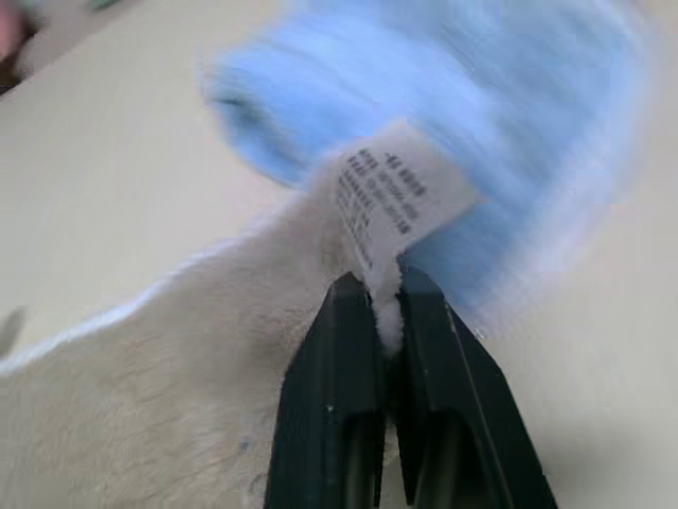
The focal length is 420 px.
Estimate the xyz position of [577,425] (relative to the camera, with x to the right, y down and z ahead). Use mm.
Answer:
(64, 45, 108)

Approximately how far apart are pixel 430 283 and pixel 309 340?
0.02 meters

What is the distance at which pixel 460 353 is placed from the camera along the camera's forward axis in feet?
0.22

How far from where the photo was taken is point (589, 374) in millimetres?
112

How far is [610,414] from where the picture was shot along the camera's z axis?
0.350 feet

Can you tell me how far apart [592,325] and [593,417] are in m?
0.02

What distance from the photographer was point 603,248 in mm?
119

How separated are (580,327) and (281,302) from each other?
3.28 inches

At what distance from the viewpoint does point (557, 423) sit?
0.360ft

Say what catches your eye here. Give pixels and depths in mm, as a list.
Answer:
- white care label (397,203): 84 mm

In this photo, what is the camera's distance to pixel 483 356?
67mm

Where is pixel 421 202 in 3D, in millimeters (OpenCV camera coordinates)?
(17, -10, 83)

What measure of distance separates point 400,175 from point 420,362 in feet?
0.13

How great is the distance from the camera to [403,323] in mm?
72

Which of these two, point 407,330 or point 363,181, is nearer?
point 407,330

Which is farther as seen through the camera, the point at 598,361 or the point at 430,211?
the point at 598,361

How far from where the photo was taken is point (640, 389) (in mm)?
107

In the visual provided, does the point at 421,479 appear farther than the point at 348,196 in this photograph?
No
